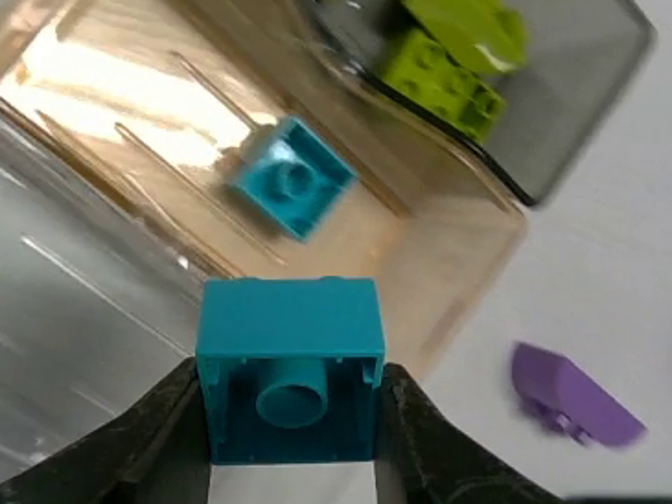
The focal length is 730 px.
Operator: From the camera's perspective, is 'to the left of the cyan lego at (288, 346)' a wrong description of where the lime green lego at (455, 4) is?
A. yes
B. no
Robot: A
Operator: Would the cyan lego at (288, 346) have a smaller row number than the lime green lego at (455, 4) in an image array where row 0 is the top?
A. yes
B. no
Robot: B
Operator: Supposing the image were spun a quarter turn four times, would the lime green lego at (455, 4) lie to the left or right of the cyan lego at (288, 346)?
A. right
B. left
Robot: A
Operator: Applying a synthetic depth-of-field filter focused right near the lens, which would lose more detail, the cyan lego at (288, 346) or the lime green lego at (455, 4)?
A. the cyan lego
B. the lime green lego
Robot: B
